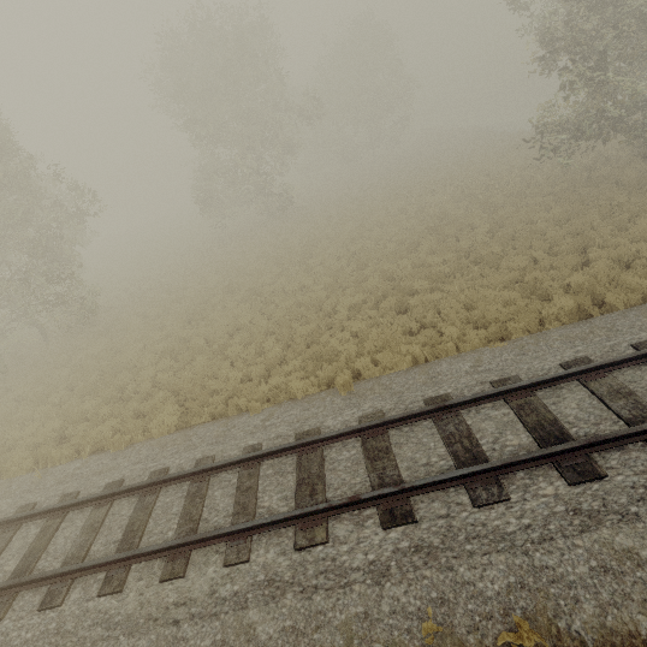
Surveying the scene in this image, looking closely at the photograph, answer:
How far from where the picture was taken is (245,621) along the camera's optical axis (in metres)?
5.58

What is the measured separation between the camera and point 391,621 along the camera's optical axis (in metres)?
5.11

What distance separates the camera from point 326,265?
1822 centimetres

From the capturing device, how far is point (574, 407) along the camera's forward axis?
273 inches

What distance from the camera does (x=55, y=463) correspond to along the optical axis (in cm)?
1046

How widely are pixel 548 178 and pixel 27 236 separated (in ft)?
82.7

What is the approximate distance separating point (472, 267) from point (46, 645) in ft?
46.6

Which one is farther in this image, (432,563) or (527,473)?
(527,473)

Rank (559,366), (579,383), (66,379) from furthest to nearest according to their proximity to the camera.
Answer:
(66,379) → (559,366) → (579,383)

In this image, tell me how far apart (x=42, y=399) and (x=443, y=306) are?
14747mm

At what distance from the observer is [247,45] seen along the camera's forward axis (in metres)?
25.6

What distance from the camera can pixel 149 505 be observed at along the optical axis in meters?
7.66

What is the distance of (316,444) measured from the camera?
7.78 meters

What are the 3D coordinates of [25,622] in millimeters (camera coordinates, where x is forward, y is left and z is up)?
(6321, 4806, -4795)

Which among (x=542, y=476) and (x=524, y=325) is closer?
(x=542, y=476)

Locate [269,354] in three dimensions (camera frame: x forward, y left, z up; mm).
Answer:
(12302, 1726, -946)

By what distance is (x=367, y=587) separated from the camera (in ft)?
18.1

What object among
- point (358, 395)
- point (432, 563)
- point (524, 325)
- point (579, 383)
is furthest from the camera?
point (524, 325)

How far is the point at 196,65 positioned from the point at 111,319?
18.6m

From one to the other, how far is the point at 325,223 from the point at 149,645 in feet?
77.0

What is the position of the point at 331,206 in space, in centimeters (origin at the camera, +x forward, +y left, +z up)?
(3031, -58, 943)

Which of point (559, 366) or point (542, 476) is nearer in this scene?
point (542, 476)
